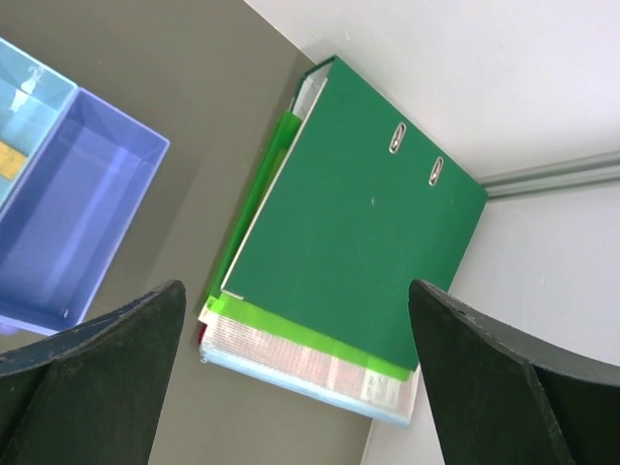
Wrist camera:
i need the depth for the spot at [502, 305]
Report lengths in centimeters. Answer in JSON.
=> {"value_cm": 52.4}
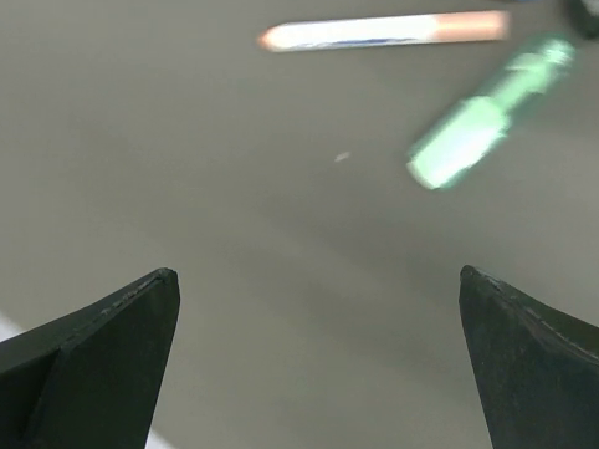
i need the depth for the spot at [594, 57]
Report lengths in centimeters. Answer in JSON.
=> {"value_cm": 19.8}
